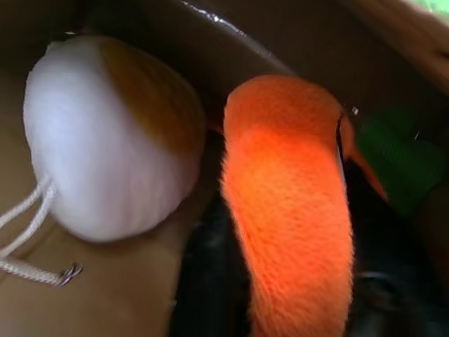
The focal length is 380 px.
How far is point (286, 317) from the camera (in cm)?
5.5
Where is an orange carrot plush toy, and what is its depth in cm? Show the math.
Location: (284, 186)
Opposite edges: (231, 212), (349, 216)
Size in pixels = sqrt((349 - 231)**2 + (216 - 212)**2) = 118 px
True size ~ 1.9 cm
Distance from the camera = focal length * true size / size in pixels = 380 * 1.9 / 118 = 6.1 cm
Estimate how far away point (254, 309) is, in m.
0.056
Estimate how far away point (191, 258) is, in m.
0.059
